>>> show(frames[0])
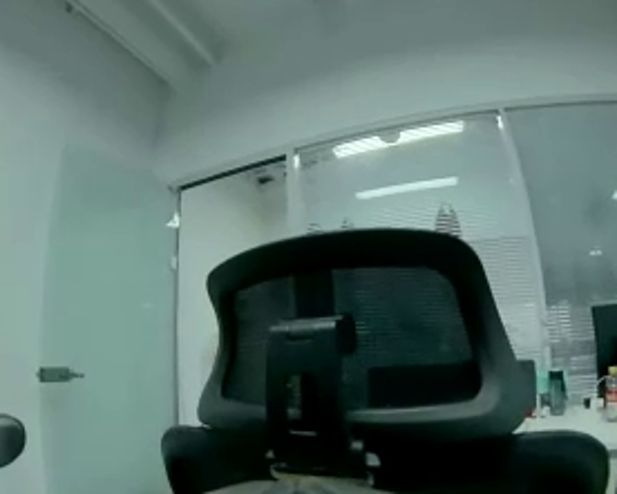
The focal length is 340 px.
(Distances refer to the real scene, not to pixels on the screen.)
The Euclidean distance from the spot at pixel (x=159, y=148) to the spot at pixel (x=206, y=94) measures 0.58 metres.
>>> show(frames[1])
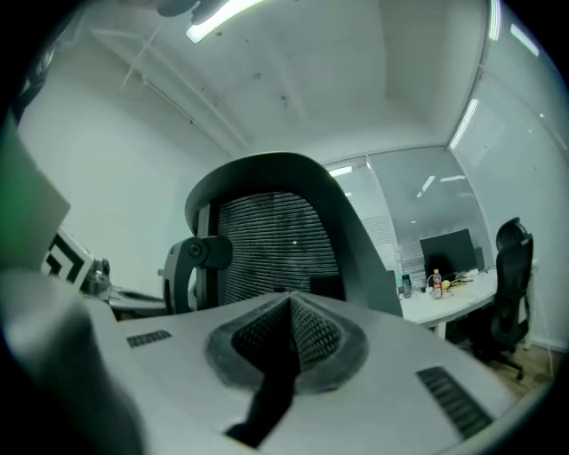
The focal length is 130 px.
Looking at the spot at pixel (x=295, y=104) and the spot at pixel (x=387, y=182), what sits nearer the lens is the spot at pixel (x=387, y=182).
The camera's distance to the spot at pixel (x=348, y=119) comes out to 1.76 metres.
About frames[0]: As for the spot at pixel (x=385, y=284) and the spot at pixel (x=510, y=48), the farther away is the spot at pixel (x=510, y=48).
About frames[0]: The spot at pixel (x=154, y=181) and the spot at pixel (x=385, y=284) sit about 2.46 metres from each other.
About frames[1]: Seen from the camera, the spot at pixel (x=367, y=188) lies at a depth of 1.38 metres.
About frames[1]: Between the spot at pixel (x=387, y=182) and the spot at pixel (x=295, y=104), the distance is 2.02 metres.
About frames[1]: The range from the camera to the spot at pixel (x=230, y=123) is 2.10 metres.
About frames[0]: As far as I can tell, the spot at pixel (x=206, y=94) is 2.67 metres from the camera.
